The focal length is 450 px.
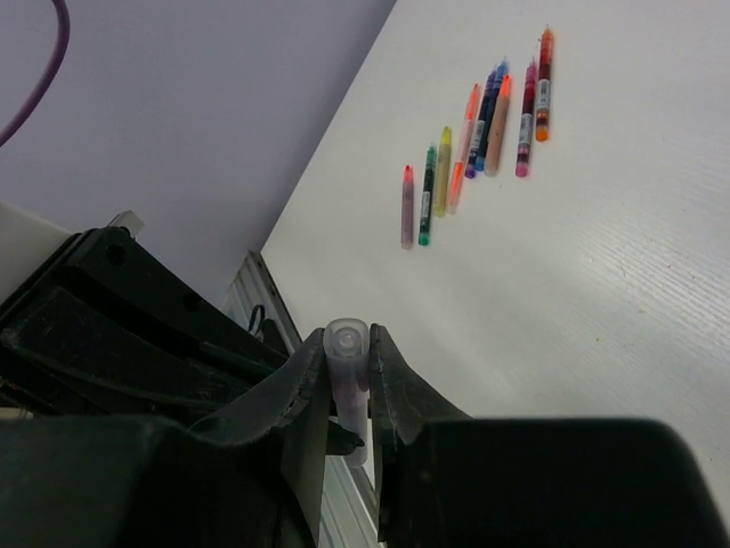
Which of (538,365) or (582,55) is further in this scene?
(582,55)

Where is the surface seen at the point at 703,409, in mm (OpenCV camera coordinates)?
(185, 73, 245)

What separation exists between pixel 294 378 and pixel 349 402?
2.68 inches

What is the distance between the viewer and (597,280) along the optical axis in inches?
12.35

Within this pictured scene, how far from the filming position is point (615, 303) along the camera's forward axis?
0.299m

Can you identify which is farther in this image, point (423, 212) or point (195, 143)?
point (195, 143)

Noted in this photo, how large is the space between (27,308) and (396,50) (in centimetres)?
60.5

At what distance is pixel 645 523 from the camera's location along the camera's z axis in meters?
0.029

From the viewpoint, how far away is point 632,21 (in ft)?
1.158

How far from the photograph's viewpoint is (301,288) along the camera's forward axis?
631 millimetres

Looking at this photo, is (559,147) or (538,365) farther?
(559,147)

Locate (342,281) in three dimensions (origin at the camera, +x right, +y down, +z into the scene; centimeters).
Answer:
(-3.0, 0.5, 55.8)

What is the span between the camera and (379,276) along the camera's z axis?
50.5cm

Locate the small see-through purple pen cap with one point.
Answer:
[346, 338]

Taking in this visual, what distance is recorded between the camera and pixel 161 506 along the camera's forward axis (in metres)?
0.034

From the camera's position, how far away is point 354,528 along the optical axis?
415 millimetres

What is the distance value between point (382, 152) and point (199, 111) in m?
0.304

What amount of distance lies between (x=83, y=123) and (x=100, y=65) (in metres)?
0.085
